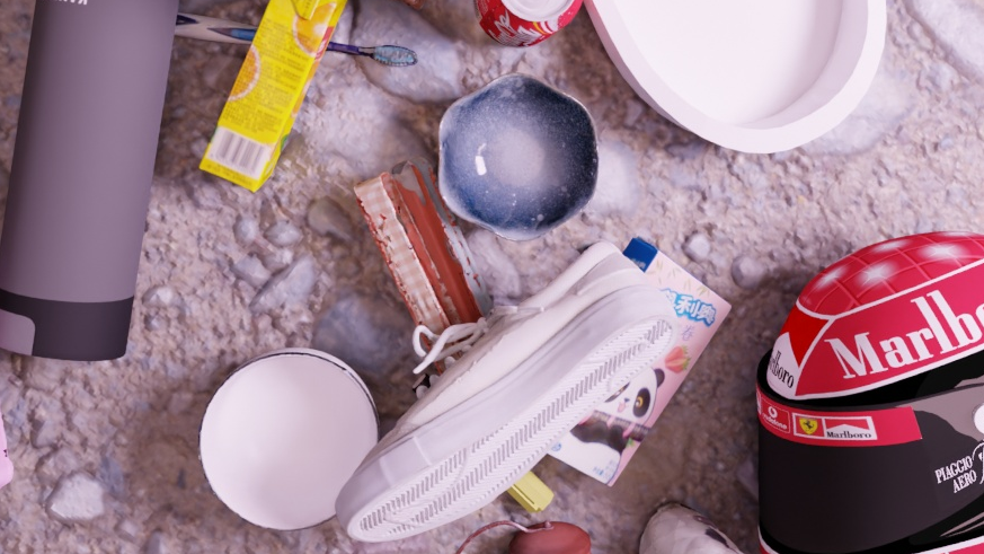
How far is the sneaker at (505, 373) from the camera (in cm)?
64.9
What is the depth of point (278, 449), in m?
0.649
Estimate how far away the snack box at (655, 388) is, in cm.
70.4
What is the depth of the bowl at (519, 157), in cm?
69.9
